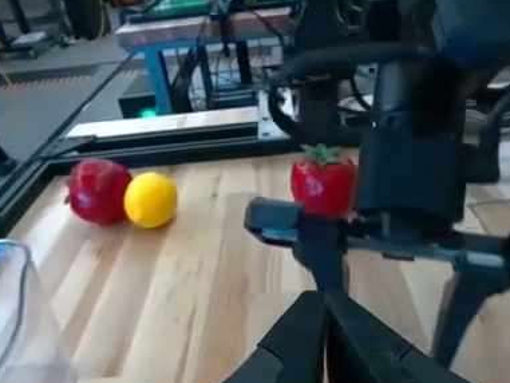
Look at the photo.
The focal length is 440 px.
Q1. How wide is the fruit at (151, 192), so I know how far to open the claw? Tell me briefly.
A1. The estimated width of the fruit at (151, 192) is 2.1in.

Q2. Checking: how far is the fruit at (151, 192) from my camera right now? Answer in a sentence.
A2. The picture puts the fruit at (151, 192) at a depth of 17.3in.

